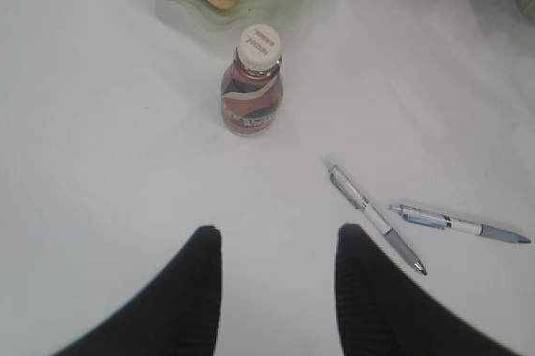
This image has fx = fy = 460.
**How far forward, along the gripper's axis, is the grey pen at (340, 180) from the tips of the jaws in mm? Roughly is fine.**
327 millimeters

**How far left or right of the fingertips is the grey pen at (340, 180) in mm? Roughly is fine.**
67 millimeters right

